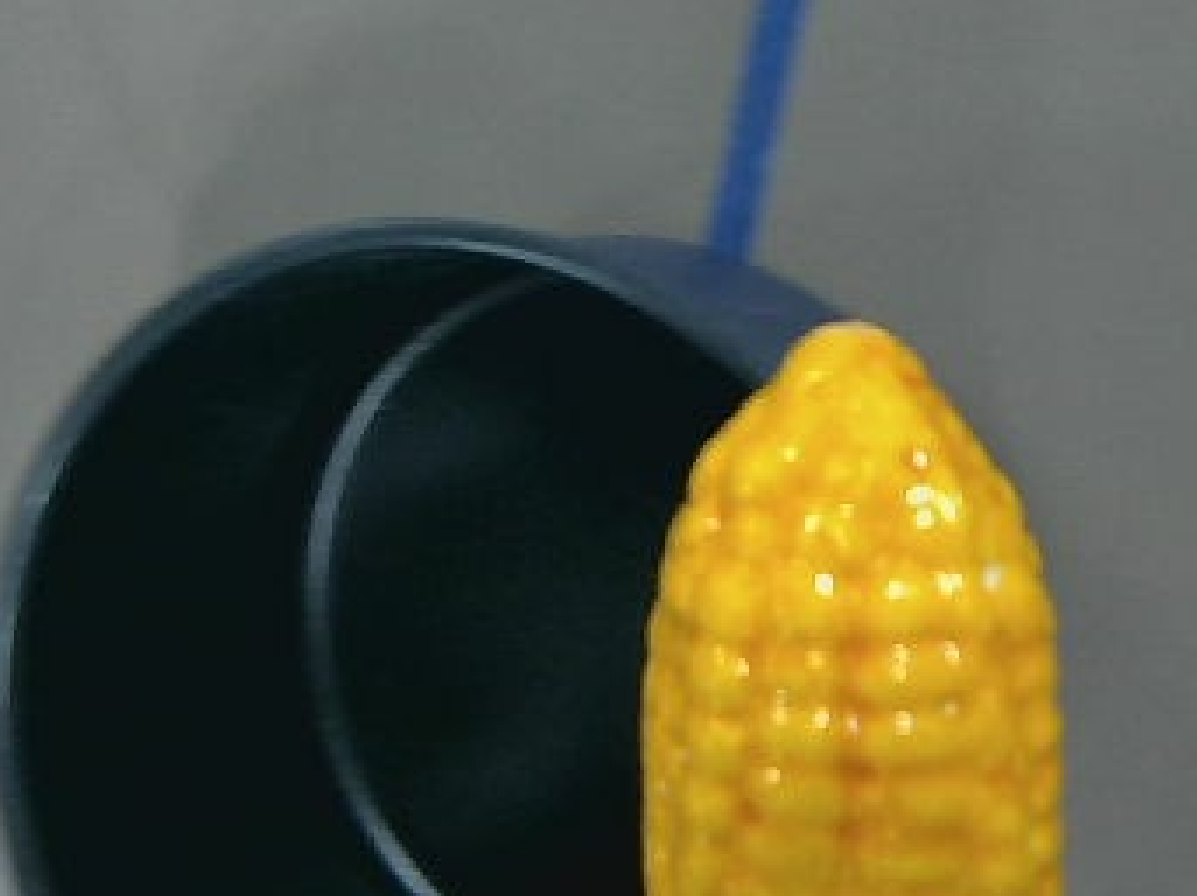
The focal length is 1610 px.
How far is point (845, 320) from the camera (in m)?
0.308
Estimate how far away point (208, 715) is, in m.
0.326
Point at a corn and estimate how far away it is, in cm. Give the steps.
Pixel: (852, 754)
Edge pixels: (645, 699), (1055, 699)
Span in pixels = 1055 - 645 = 410 px
True span: about 3.4 cm
Depth = focal length * true span / span in pixels = 1610 * 3.4 / 410 = 13.4 cm
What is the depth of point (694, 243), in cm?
32.4
